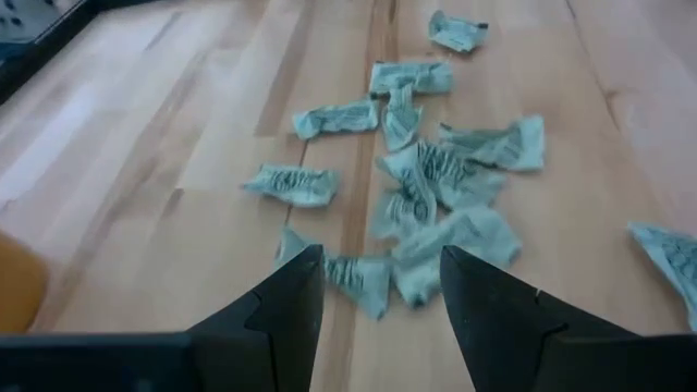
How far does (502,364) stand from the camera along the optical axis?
0.07 meters

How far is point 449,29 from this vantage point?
25.7 cm

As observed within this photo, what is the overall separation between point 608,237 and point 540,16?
18.6cm

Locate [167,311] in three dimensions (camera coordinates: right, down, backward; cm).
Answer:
(-9.3, 5.7, -17.6)

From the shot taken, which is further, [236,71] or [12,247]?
[236,71]

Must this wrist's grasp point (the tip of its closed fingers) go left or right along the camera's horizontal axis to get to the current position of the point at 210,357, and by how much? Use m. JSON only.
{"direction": "left", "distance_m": 0.025}

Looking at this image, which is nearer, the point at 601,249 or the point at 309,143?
the point at 601,249

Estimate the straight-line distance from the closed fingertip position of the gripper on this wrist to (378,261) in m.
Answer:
0.05

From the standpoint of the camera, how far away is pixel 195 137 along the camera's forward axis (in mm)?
258

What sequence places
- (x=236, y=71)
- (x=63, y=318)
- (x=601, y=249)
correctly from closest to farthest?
(x=601, y=249) → (x=63, y=318) → (x=236, y=71)

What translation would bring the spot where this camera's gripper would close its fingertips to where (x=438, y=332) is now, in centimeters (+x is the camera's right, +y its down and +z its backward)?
(2.5, 3.5, -3.4)

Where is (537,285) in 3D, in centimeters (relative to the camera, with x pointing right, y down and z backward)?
(7.7, 3.6, -14.6)

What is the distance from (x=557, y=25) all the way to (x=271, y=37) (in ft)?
0.77

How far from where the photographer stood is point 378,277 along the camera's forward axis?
15.5 cm

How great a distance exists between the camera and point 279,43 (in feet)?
1.04

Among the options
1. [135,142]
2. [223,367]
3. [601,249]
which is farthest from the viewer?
[135,142]

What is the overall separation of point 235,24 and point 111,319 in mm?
299

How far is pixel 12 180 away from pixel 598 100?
0.42 metres

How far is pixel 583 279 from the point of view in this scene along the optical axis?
14.3 cm

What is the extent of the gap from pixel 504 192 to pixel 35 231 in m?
0.30

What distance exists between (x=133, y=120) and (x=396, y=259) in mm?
258

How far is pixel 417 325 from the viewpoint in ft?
0.48

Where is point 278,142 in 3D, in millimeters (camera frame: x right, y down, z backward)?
(-49, -38, -236)

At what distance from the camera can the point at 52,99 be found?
13.61 inches

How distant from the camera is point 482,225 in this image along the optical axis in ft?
0.53

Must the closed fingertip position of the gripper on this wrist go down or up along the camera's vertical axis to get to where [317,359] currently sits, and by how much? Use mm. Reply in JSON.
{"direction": "down", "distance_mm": 48}
